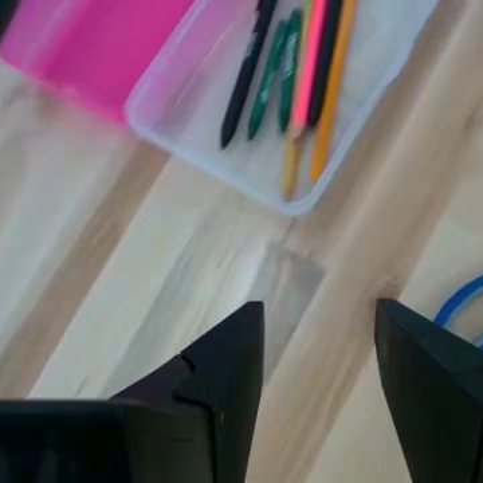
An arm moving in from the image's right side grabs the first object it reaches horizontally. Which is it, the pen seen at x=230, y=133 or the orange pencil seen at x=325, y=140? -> the orange pencil
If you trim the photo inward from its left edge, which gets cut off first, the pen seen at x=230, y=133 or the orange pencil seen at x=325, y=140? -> the pen
